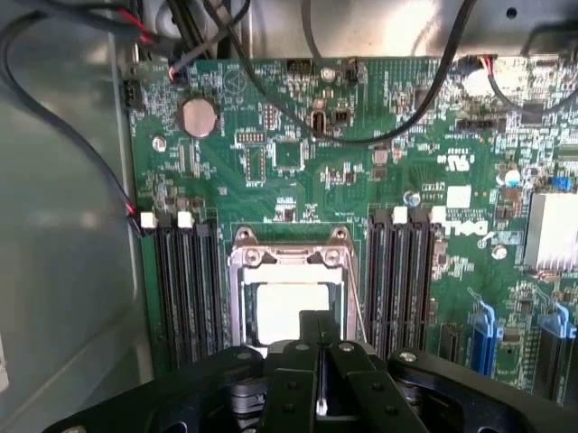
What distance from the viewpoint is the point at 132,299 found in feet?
0.682

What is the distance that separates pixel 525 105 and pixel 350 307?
14.7 cm

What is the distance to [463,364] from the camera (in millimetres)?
221

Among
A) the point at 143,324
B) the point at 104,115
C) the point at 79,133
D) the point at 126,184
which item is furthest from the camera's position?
the point at 143,324

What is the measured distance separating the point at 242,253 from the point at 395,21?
156 mm

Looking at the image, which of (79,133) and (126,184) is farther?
(126,184)

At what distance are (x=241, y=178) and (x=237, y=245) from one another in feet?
0.129

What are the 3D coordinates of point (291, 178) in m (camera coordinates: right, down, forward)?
(0.002, -0.024, 0.201)

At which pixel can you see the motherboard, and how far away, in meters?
(298, 208), 0.205 meters

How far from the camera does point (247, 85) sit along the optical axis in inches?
7.54

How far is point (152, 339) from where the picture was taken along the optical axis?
0.226 meters

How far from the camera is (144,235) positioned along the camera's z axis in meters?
0.203

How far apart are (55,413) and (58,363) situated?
0.79 inches

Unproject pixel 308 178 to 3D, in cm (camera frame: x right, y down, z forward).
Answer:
(1.1, -2.4, 20.1)

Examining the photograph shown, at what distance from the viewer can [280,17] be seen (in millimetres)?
197

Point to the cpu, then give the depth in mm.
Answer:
(281, 311), 210 mm

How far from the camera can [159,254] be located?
8.24 inches

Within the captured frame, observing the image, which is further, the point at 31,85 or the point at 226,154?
the point at 226,154

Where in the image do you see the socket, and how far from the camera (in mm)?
(289, 256), 204 mm

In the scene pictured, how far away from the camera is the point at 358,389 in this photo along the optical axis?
0.272 ft
